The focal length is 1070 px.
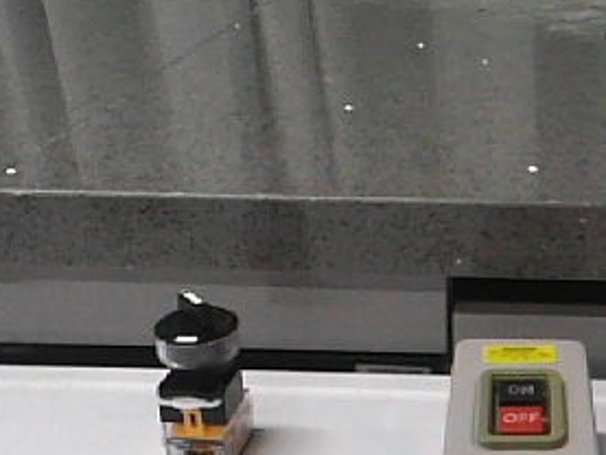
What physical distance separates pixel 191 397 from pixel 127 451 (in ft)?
0.191

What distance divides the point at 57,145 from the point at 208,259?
0.436 ft

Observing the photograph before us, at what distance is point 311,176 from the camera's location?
539mm

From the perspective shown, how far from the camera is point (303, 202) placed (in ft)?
1.662

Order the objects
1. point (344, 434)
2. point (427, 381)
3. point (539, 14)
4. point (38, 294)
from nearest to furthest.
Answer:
point (344, 434) < point (427, 381) < point (38, 294) < point (539, 14)

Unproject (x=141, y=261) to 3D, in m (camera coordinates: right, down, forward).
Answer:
(-0.077, 0.017, 0.533)

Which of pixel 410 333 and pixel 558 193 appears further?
pixel 410 333

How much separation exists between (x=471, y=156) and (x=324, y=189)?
88mm

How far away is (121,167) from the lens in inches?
22.23

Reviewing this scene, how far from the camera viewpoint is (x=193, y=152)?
584 mm

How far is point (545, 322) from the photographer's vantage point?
0.518 meters

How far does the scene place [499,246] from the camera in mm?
494

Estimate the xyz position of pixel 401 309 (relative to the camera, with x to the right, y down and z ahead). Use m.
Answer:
(0.049, 0.041, 0.536)

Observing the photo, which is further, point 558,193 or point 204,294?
point 204,294

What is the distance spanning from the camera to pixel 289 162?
560mm

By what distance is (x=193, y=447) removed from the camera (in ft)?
1.534

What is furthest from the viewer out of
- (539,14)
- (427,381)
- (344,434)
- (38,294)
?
(539,14)

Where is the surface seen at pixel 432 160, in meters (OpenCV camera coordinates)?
(0.066, -0.035, 0.554)

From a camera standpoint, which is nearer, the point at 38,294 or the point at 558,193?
the point at 558,193

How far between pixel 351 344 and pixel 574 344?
0.447ft

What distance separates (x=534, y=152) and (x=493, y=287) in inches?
3.33

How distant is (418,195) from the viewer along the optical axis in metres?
0.503

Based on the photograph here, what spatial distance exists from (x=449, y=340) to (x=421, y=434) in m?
0.072
